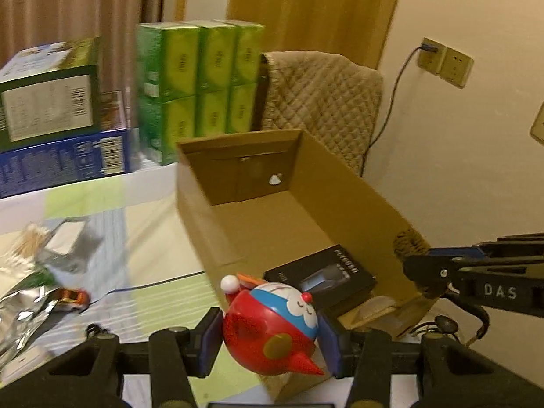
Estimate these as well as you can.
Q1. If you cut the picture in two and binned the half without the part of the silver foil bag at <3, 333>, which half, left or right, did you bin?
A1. right

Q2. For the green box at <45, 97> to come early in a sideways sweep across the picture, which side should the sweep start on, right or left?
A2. left

